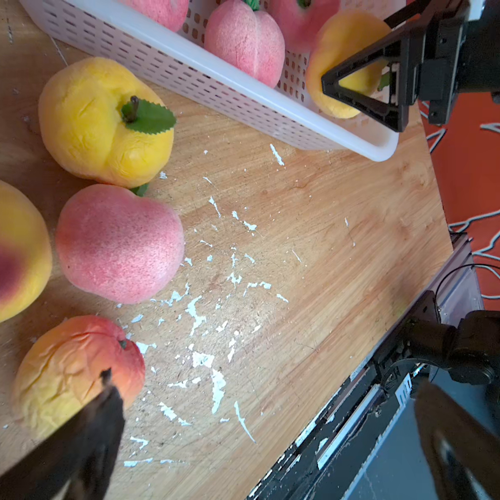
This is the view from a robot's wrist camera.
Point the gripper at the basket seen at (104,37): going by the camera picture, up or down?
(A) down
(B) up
B
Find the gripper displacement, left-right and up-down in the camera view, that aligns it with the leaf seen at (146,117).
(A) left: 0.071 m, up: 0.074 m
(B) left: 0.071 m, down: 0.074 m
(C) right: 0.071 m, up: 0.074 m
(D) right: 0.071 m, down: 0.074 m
A
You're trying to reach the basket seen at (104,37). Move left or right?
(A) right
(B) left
B
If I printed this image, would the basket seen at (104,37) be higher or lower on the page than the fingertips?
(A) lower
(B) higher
B
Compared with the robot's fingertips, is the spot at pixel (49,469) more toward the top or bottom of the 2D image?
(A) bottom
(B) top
A
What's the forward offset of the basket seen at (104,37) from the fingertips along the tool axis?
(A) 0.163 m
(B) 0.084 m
A
